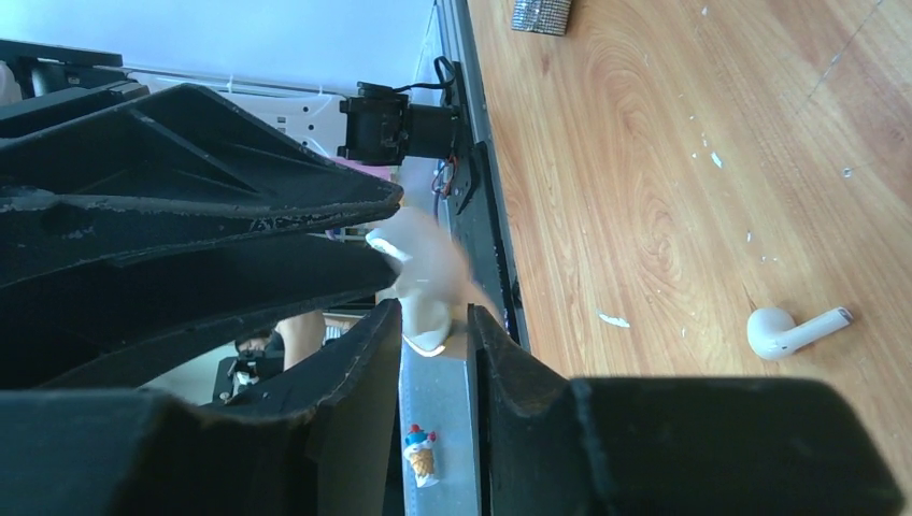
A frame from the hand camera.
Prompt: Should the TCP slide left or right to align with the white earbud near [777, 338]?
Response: Right.

